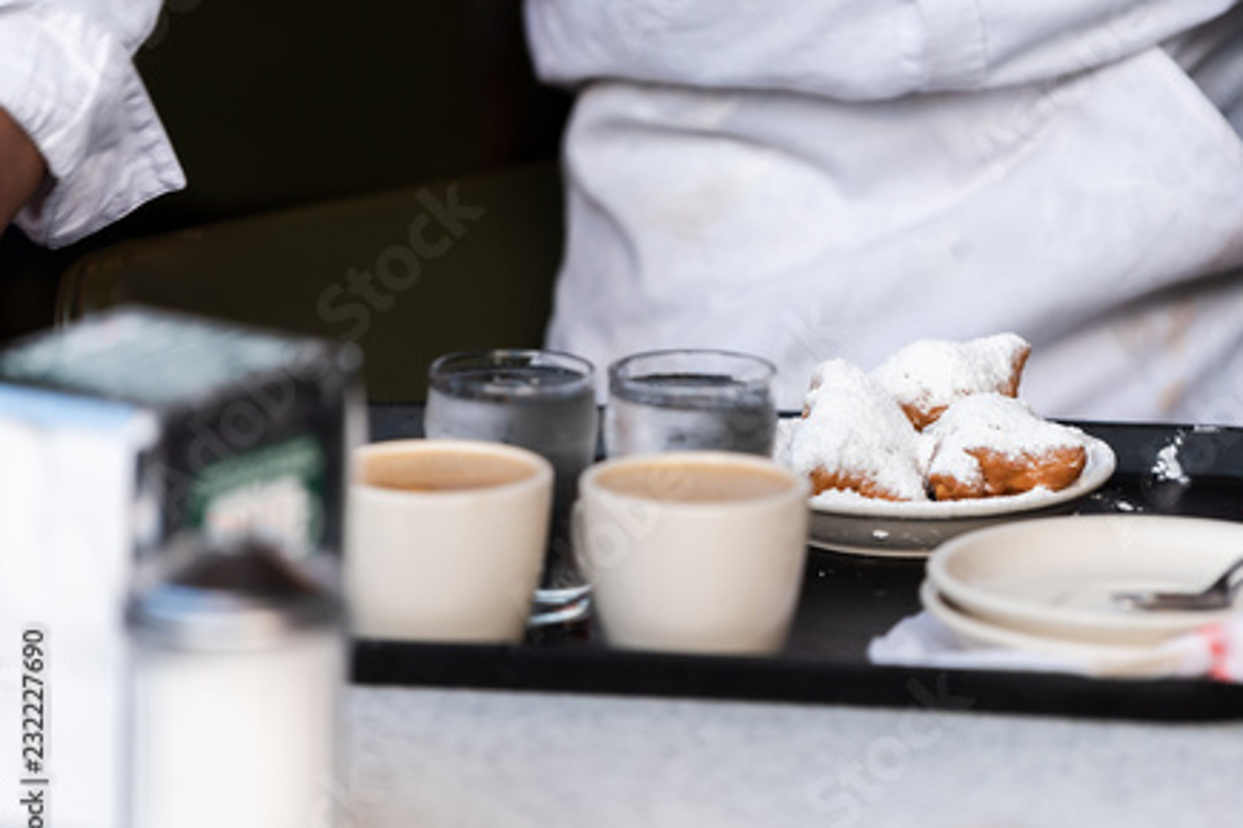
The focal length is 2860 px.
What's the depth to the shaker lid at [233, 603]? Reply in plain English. The shaker lid at [233, 603] sits about 843 millimetres away.
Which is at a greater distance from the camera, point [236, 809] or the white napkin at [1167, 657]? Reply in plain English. Looks like the white napkin at [1167, 657].
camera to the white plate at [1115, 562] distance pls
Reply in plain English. Roughly 1175 millimetres.
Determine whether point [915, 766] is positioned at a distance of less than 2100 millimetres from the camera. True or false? True
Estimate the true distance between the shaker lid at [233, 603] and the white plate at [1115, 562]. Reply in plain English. I'd say 452 millimetres.
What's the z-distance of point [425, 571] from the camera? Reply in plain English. I'd say 1069 millimetres.
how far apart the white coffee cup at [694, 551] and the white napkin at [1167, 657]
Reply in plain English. Best guess: 178 millimetres.
